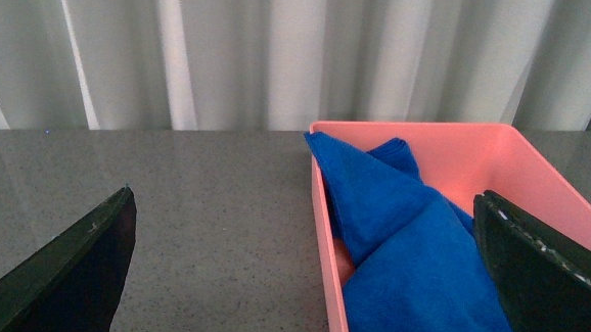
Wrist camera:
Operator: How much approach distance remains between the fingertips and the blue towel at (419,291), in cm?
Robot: 15.4 centimetres
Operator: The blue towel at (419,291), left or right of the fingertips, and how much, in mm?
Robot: 129 millimetres right
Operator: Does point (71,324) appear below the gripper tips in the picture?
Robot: yes
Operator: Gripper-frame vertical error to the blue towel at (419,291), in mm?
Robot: 249 millimetres down
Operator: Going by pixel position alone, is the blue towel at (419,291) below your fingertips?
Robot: yes
